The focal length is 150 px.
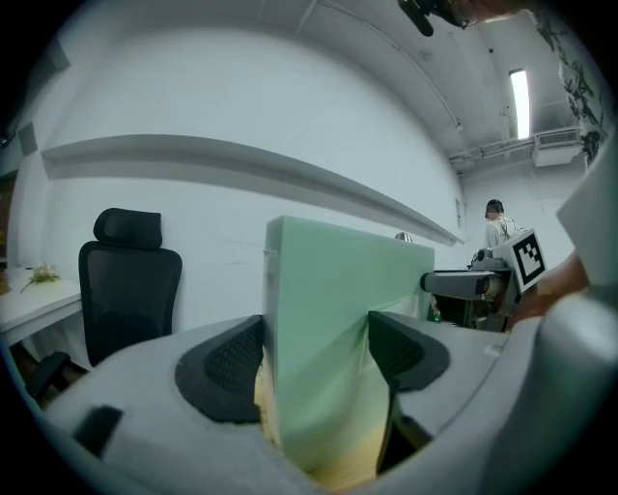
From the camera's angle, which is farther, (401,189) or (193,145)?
(401,189)

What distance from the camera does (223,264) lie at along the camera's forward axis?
24.70 inches

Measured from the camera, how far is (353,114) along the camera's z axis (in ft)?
2.64

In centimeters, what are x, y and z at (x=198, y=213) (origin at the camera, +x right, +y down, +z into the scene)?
(-53.2, -15.0, 57.3)

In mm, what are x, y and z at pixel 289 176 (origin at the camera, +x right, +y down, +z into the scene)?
(-127, -385, 764)

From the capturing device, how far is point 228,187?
0.63 meters

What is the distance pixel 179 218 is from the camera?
1.743 feet

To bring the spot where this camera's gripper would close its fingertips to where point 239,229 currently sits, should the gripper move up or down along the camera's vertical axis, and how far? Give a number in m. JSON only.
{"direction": "up", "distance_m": 0.129}

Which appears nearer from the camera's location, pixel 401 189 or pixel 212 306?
pixel 212 306

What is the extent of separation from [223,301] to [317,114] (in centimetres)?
113.2

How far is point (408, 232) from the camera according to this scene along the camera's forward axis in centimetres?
130.0

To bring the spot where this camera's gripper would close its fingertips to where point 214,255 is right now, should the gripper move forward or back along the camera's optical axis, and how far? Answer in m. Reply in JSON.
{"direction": "forward", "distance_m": 0.500}

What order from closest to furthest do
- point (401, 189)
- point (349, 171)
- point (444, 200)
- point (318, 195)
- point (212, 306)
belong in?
point (212, 306)
point (349, 171)
point (318, 195)
point (401, 189)
point (444, 200)

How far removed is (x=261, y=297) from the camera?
70.3 centimetres

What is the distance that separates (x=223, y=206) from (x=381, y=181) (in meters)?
0.97

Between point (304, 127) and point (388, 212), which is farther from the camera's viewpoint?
point (388, 212)

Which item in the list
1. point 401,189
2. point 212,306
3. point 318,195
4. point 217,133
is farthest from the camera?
point 401,189

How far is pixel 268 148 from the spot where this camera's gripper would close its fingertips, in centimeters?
69.8

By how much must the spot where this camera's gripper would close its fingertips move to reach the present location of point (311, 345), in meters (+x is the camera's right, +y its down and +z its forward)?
(-0.008, 0.004, -0.036)

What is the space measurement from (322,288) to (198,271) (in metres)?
0.74

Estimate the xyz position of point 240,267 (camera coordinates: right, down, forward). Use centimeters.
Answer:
(-34.6, 10.8, 66.4)

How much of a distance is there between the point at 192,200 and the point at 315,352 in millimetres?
792

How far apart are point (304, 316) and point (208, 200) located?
2.481 ft

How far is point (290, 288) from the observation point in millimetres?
70

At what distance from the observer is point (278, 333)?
0.07 meters

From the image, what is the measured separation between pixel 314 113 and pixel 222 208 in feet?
2.40

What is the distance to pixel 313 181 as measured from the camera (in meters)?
0.82
